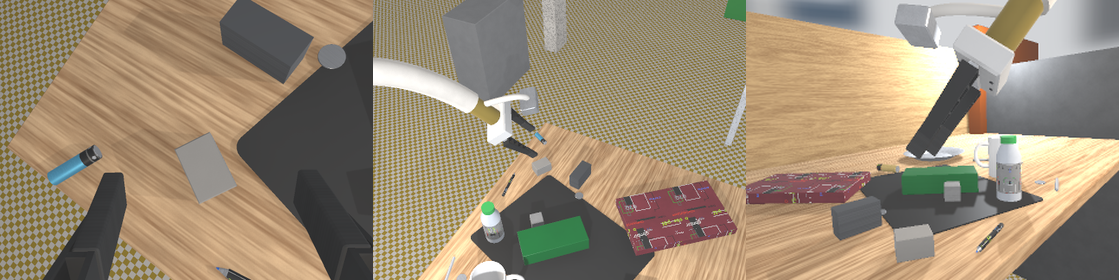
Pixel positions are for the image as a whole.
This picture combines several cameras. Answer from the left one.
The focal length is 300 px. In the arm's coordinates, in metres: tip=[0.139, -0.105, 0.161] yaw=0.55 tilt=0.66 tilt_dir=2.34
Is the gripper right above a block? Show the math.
Block: at (205, 168)
Where the gripper would land if lowered vertically: (222, 185)
Error right in the image: about -0.013 m
Error up in the image: about 0.014 m
Image right, in the arm's axes = (cos(yaw), sin(yaw)) = (cos(0.55), sin(0.55)) = (0.853, 0.523)
Image up, in the arm's axes = (-sin(yaw), cos(yaw)) = (-0.523, 0.853)
Move = error right * image right + error up * image up = -0.013 * (0.853, 0.523) + 0.014 * (-0.523, 0.853) = (-0.018, 0.005) m
Goal = tip + move = (0.139, -0.105) + (-0.018, 0.005) = (0.121, -0.100) m
Distance to move = sqrt((-0.018)^2 + 0.005^2) = 0.019 m
Lined up (within 0.02 m)? 0.019 < 0.02, so yes
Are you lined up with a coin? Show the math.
Coin: at (332, 56)
Where the gripper would land if lowered vertically: (222, 185)
Error right in the image: about 0.097 m
Error up in the image: about 0.106 m
Image right, in the arm's axes = (cos(yaw), sin(yaw)) = (cos(0.55), sin(0.55)) = (0.853, 0.523)
Image up, in the arm's axes = (-sin(yaw), cos(yaw)) = (-0.523, 0.853)
Move = error right * image right + error up * image up = 0.097 * (0.853, 0.523) + 0.106 * (-0.523, 0.853) = (0.027, 0.141) m
Goal = tip + move = (0.139, -0.105) + (0.027, 0.141) = (0.166, 0.036) m
Distance to move = sqrt(0.027^2 + 0.141^2) = 0.144 m
Lined up (within 0.02 m)? 0.144 >= 0.02, so no
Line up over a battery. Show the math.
Battery: at (74, 165)
Where the gripper would land if lowered vertically: (222, 185)
Error right in the image: about -0.133 m
Error up in the image: about 0.020 m
Image right, in the arm's axes = (cos(yaw), sin(yaw)) = (cos(0.55), sin(0.55)) = (0.853, 0.523)
Image up, in the arm's axes = (-sin(yaw), cos(yaw)) = (-0.523, 0.853)
Move = error right * image right + error up * image up = -0.133 * (0.853, 0.523) + 0.020 * (-0.523, 0.853) = (-0.124, -0.052) m
Goal = tip + move = (0.139, -0.105) + (-0.124, -0.052) = (0.015, -0.157) m
Distance to move = sqrt((-0.124)^2 + (-0.052)^2) = 0.134 m
Lined up already (within 0.02 m)? 0.134 >= 0.02, so no
